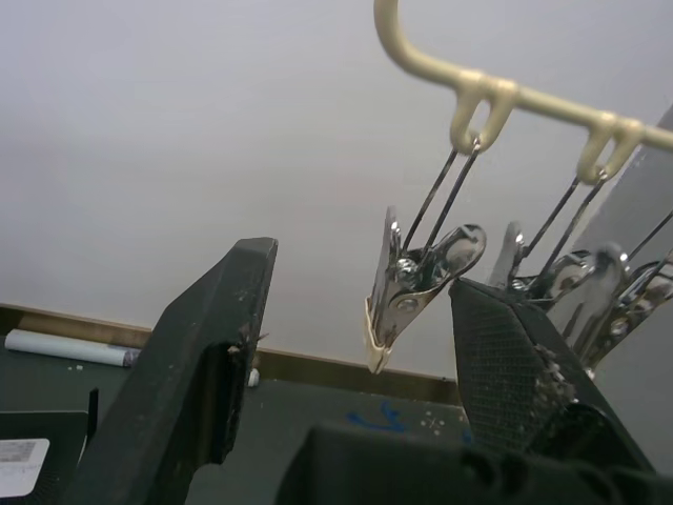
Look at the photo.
Operator: The spot at 232,412: less than 20 cm from camera?
(1) Yes
(2) No
Robot: 1
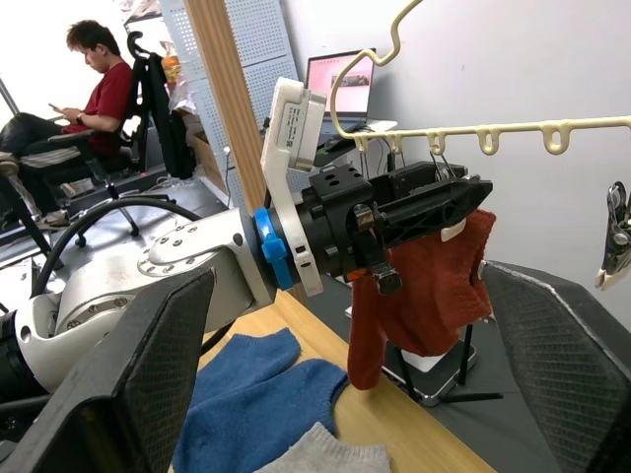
Operator: The spot at 382,431: less than 20 cm from camera?
(1) No
(2) Yes
Robot: 1
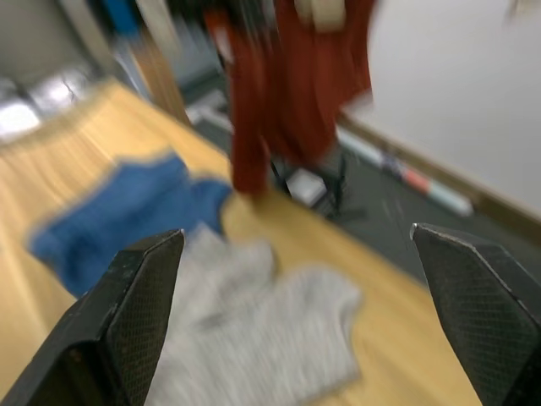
Operator: The spot at 253,300: less than 60 cm from camera?
(1) Yes
(2) No
Robot: 1
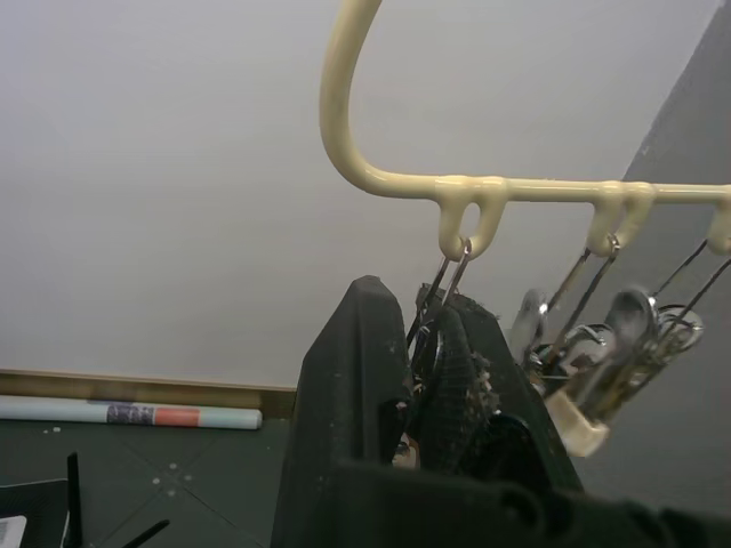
Operator: The spot at 523,18: less than 30 cm from camera?
(1) Yes
(2) No
Robot: 2
